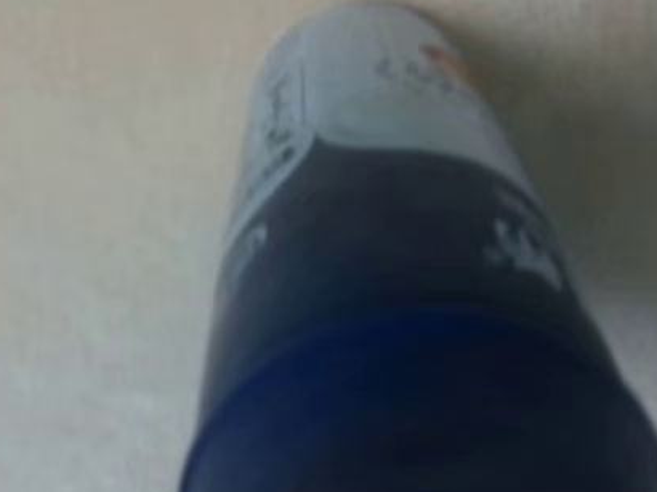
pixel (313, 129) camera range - 135 millimetres.
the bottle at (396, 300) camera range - 88 millimetres.
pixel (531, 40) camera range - 218 millimetres.
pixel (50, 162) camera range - 228 millimetres.
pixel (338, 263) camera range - 97 millimetres.
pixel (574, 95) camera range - 223 millimetres.
